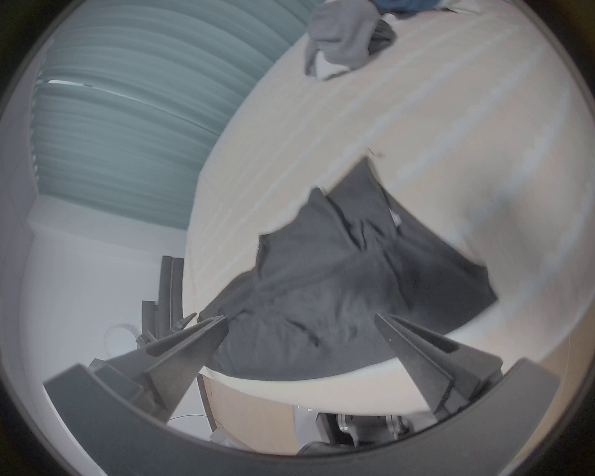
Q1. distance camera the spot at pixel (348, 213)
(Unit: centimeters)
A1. approximately 16.7 centimeters

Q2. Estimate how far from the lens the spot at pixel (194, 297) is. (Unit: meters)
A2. approximately 0.596 meters

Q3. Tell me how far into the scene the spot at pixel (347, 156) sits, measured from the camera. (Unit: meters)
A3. approximately 0.196 meters

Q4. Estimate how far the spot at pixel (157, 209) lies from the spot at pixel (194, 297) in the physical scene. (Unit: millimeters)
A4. approximately 1919 millimeters

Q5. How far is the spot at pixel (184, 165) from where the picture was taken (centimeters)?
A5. approximately 139.3 centimeters

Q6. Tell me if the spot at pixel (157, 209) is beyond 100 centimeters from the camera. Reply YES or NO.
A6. YES

